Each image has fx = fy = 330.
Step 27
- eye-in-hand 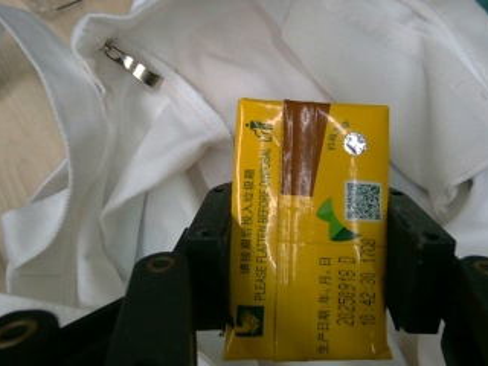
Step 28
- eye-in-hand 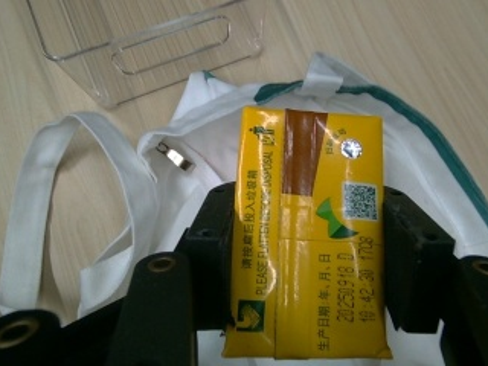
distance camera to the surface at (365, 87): 21.7 cm
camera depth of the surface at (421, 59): 30.3 cm
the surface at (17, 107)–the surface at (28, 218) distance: 9.9 cm
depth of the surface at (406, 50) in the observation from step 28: 30.5 cm
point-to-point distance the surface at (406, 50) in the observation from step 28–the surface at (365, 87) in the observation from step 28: 13.1 cm
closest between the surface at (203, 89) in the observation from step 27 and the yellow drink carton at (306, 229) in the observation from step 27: the yellow drink carton at (306, 229) in the observation from step 27
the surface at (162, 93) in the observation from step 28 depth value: 29.3 cm
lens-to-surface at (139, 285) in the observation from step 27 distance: 6.2 cm
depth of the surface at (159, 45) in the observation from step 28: 30.2 cm
